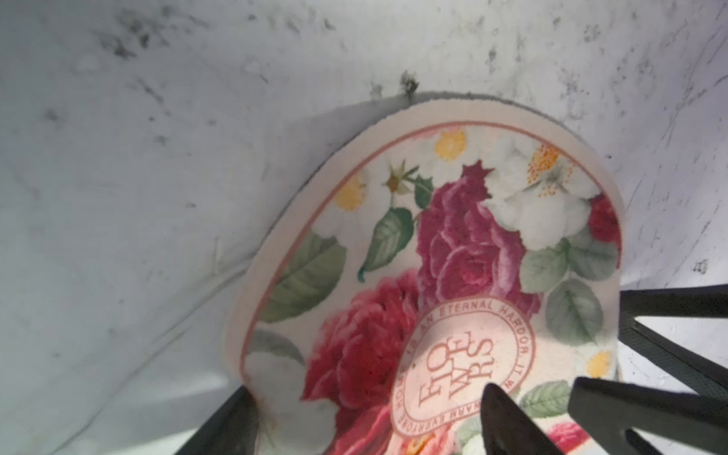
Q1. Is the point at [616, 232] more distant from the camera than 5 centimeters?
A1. yes

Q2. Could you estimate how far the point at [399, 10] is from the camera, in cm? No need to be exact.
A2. 8 centimeters

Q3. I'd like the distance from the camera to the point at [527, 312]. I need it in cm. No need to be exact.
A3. 12 centimeters

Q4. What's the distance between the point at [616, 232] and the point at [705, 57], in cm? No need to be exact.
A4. 8 centimeters

